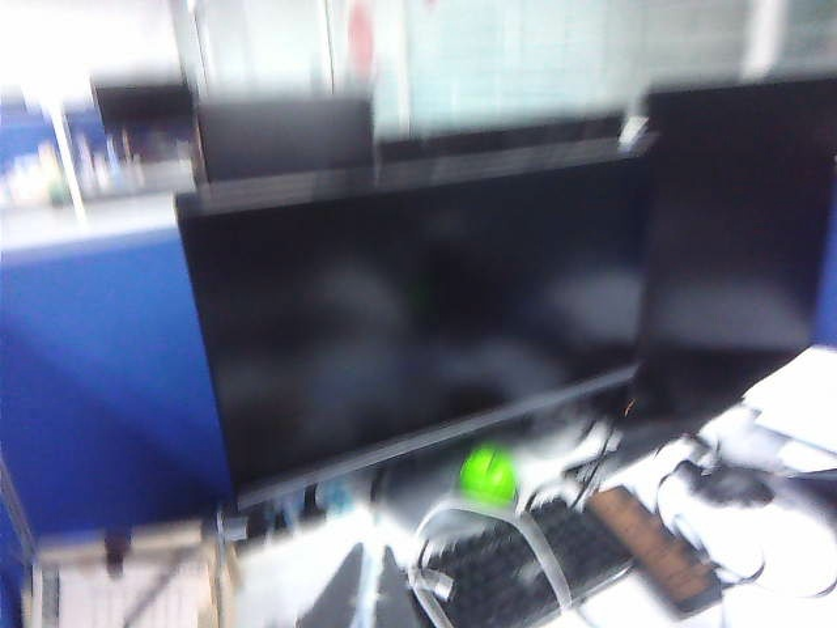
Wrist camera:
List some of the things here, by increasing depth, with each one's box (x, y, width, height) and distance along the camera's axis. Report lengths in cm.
1. black computer monitor: [178, 156, 468, 335], 67.4 cm
2. black keyboard: [425, 500, 205, 128], 70.4 cm
3. green ball: [460, 445, 57, 60], 80.7 cm
4. black computer mouse: [680, 461, 94, 45], 84.6 cm
5. black computer monitor: [637, 78, 200, 341], 85.0 cm
6. black computer monitor: [197, 98, 176, 84], 91.5 cm
7. black computer monitor: [377, 113, 246, 51], 107.6 cm

